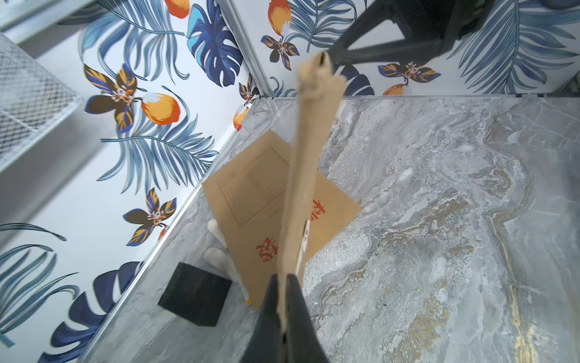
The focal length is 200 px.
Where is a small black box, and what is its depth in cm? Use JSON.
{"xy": [194, 295], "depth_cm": 32.8}
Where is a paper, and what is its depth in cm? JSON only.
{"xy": [244, 189], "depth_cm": 46.6}
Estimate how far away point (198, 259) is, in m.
0.413
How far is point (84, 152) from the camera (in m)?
0.358
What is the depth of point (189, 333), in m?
0.338
